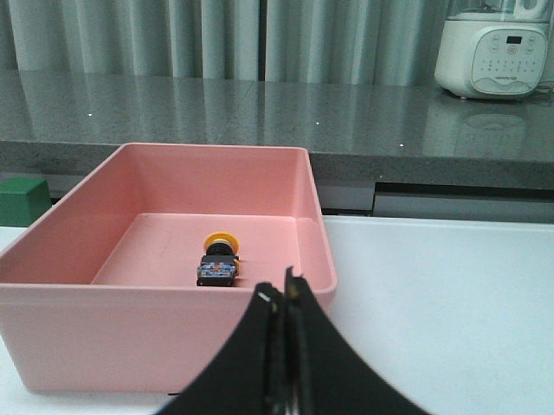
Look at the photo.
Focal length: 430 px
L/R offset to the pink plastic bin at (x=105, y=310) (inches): left: 5
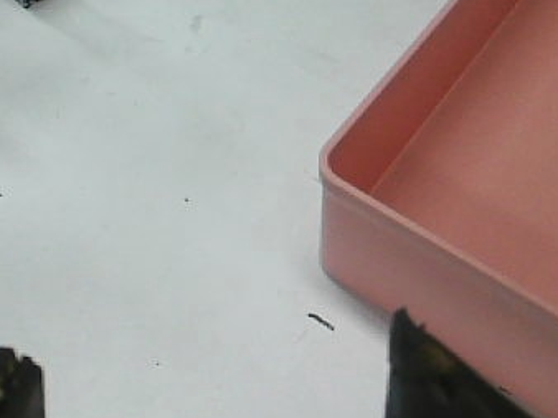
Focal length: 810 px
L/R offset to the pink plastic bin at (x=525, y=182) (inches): right: 7
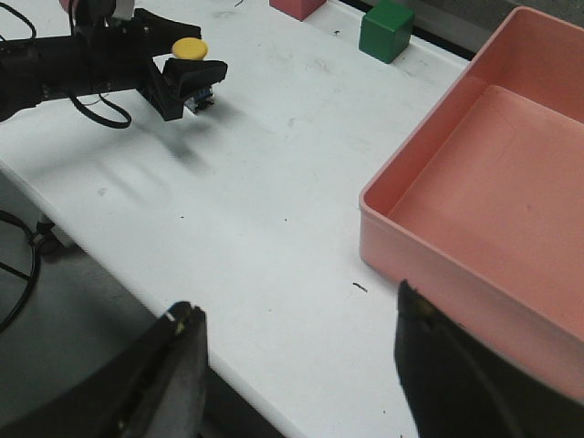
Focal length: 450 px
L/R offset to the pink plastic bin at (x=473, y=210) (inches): right: 7
